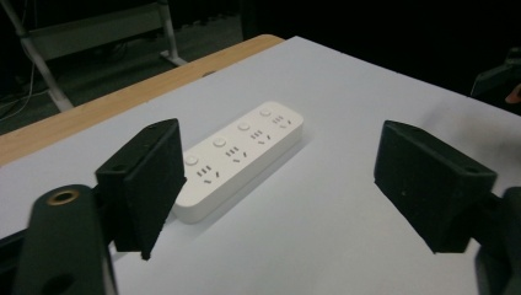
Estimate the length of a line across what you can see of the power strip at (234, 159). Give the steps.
True span ≈ 7.5 cm
Opposite edges: (213, 134), (251, 180)
Apparent span = √((251 - 213)² + (180 - 134)²) = 60 px
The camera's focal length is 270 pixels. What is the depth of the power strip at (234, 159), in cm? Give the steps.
Depth = focal length · true span / apparent span = 270 · 7.5 / 60 = 33.8 cm
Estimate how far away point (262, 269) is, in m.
0.25
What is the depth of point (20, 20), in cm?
128.3
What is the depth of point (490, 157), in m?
0.36
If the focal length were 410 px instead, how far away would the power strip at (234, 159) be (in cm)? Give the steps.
Depth = focal length · true span / apparent span = 410 · 7.5 / 60 = 51.2 cm
